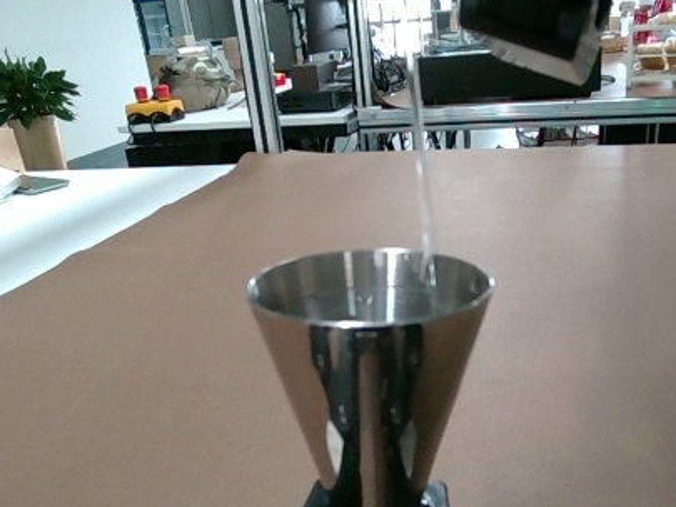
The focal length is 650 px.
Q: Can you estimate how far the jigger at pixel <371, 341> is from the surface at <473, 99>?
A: Approximately 169.7 cm.
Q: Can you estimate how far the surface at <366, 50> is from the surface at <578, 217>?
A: Approximately 119.9 cm.
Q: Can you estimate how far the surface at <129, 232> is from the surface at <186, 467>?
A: Approximately 53.4 cm.
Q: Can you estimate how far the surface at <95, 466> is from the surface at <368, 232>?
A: Approximately 42.9 cm.
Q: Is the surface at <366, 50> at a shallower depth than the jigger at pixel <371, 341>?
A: No.
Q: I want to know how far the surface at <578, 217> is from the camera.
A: Approximately 71.9 cm.
